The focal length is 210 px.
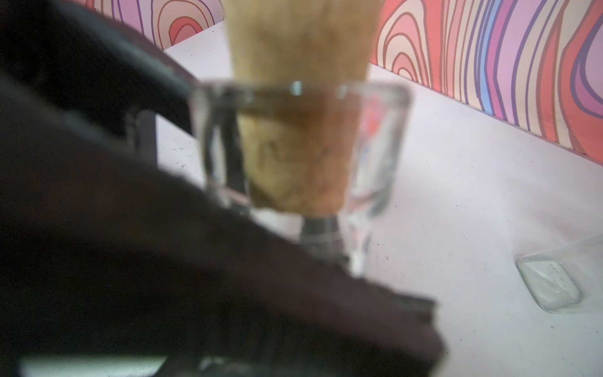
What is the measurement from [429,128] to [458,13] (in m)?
0.179

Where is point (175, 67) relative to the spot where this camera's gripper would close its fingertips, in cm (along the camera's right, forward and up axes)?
(-3.2, -3.8, 8.1)

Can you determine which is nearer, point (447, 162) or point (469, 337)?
point (469, 337)

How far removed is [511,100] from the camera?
0.367 m

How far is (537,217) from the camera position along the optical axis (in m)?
0.274

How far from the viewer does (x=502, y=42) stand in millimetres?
336

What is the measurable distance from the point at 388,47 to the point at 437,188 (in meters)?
0.311

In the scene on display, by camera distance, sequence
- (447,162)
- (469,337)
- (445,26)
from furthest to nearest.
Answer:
(445,26) → (447,162) → (469,337)

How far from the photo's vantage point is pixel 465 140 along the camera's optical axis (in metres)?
0.342

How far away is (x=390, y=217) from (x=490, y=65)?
32.2 cm

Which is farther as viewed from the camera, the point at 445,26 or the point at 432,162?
the point at 445,26

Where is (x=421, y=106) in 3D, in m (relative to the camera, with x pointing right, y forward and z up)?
(0.238, 0.384, 0.139)

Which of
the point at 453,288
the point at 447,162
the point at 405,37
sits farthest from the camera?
the point at 405,37

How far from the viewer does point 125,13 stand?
44.7cm

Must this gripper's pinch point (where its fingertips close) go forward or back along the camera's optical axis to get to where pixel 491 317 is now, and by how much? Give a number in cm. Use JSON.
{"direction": "forward", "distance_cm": 12.6}

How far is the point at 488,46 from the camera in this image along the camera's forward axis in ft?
1.141

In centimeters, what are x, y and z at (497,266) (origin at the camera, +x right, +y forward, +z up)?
(24.1, 24.5, -8.5)

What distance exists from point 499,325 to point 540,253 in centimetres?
10.6

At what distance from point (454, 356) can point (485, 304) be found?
6.5cm

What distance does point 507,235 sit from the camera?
0.263m

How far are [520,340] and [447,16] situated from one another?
0.440m

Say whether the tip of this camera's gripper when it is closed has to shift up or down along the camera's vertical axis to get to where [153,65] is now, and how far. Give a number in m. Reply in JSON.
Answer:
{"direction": "up", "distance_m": 0.080}

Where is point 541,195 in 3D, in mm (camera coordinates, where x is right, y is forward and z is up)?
(344, 290, -9)

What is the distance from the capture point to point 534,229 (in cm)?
26.7

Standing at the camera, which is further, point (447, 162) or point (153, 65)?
point (447, 162)

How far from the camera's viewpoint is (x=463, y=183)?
30.1 centimetres

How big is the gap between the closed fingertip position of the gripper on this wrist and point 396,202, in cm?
24.3
